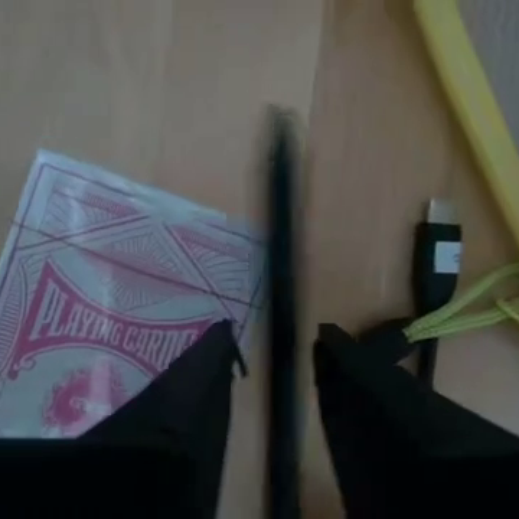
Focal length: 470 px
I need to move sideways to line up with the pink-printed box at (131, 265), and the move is 1.5in left.
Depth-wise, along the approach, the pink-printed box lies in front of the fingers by 1.1in.
